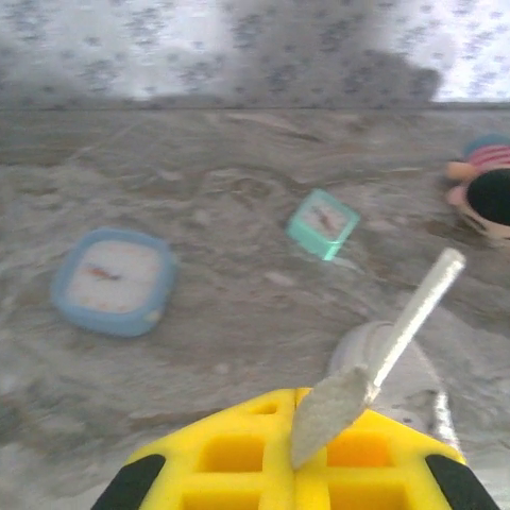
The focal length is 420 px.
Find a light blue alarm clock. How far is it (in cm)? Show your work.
Pixel: (112, 284)
Edges: (63, 263), (165, 298)
Apparent size = sqrt((165 - 63)**2 + (298 - 263)**2) = 108 px
Real size ~ 9.7 cm
Distance from the camera = focal length * real size / apparent size = 420 * 9.7 / 108 = 37.7 cm
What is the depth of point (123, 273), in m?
0.378
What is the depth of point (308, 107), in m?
0.624
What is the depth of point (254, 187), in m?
0.508
